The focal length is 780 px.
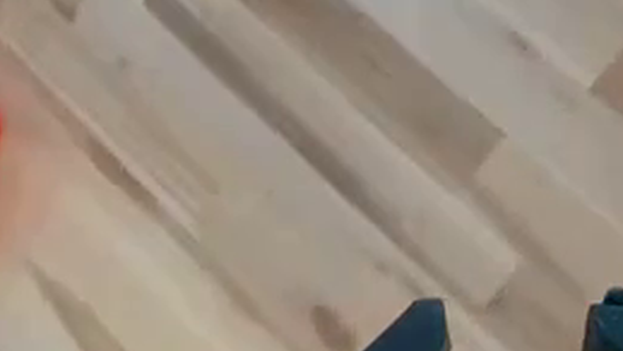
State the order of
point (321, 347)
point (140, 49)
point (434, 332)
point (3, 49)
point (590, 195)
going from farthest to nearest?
point (3, 49) > point (140, 49) > point (321, 347) > point (590, 195) > point (434, 332)

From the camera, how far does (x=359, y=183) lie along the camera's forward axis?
43.5 centimetres

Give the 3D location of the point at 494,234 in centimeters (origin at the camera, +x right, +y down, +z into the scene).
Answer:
(9.6, 3.1, 39.8)

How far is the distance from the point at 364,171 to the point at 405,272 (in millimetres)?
60

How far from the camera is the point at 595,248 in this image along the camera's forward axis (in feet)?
1.22

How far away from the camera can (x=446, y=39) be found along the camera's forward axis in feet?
1.33

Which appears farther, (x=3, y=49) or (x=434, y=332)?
(x=3, y=49)

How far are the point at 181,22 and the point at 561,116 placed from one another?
0.775ft

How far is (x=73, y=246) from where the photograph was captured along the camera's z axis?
0.54 metres

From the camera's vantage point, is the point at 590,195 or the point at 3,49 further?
the point at 3,49

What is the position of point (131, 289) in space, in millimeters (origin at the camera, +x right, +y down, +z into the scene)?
(-111, 73, 517)

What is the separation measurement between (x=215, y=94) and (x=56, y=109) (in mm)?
123

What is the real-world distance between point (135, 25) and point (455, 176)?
0.739 feet

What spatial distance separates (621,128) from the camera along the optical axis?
1.195 ft

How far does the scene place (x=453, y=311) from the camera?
411mm

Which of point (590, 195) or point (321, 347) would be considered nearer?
point (590, 195)

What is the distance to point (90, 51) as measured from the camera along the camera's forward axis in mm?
523

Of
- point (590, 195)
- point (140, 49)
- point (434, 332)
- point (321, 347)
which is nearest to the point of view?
point (434, 332)

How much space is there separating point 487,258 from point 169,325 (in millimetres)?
211

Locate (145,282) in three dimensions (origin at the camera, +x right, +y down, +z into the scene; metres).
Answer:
(-0.101, 0.067, 0.511)

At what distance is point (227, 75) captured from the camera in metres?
0.47

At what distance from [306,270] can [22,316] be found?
224mm

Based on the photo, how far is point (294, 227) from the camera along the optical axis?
45.6cm
